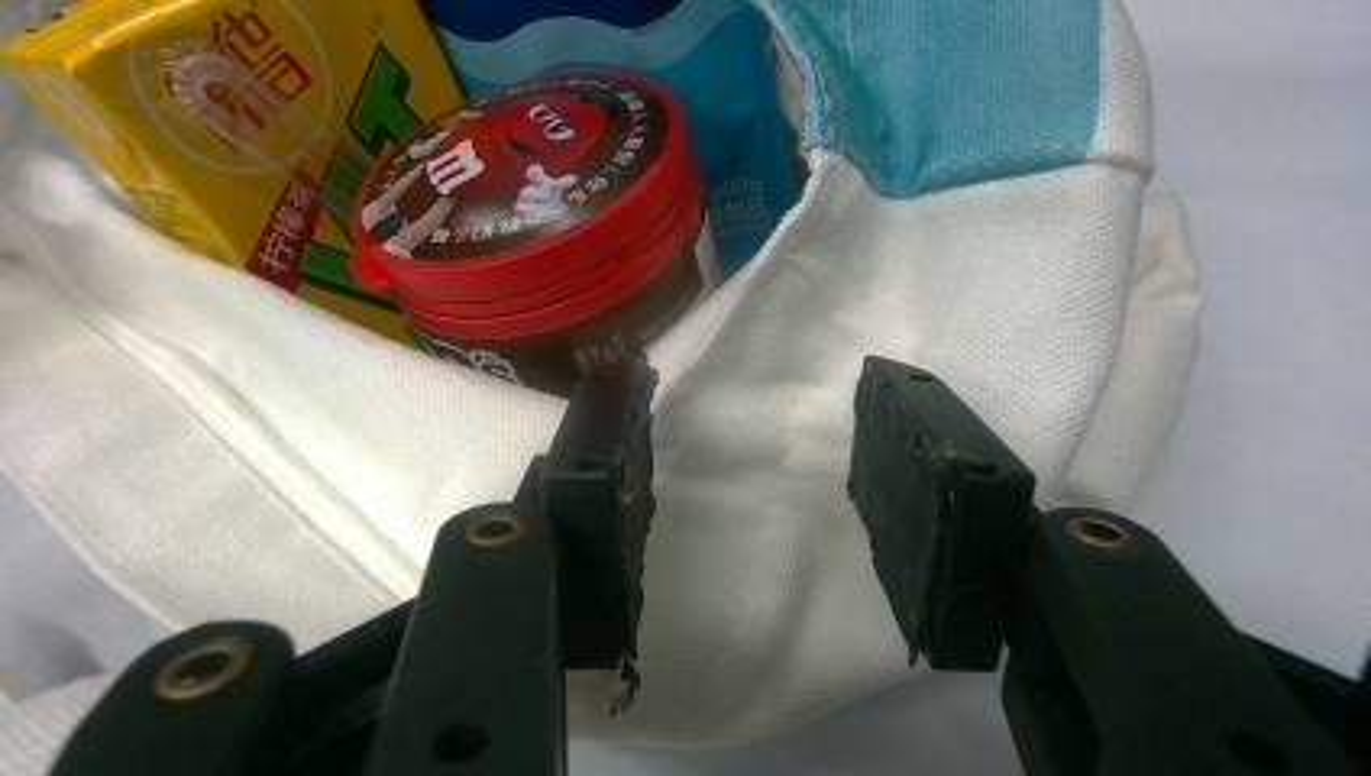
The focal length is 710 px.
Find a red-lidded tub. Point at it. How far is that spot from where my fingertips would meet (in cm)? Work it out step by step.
Where the fingertips would meet: at (739, 428), depth ~ 11.2 cm
Red-lidded tub: at (531, 231), depth ~ 11.3 cm
Ahead = object depth - fingertip depth = 11.3 - 11.2 = 0.1 cm
Right of the fingertips ~ -3.3 cm
Down from the fingertips ~ -3.2 cm
Distance = sqrt(ahead**2 + right**2 + down**2) = sqrt(0.1**2 + (-3.3)**2 + (-3.2)**2) = 4.6 cm
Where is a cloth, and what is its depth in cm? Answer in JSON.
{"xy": [250, 451], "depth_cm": 10.9}
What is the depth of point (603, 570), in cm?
7.1
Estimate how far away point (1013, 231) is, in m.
0.10
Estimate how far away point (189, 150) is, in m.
0.13
